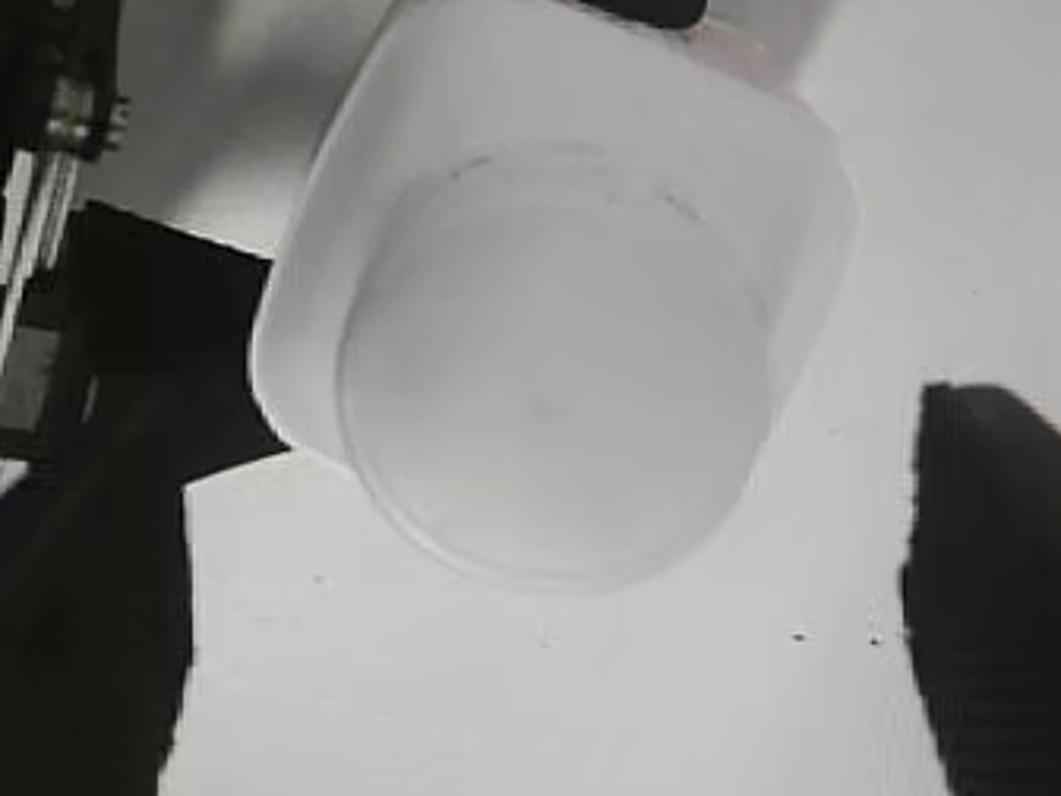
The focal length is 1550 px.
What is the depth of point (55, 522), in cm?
9.5
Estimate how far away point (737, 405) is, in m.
0.14
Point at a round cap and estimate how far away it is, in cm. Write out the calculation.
Location: (554, 371)
Opposite edges: (555, 153), (555, 585)
Size in pixels = 585 - 153 = 432 px
Real size ~ 3.9 cm
Distance = focal length * real size / size in pixels = 1550 * 3.9 / 432 = 14.0 cm
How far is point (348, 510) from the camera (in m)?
0.28
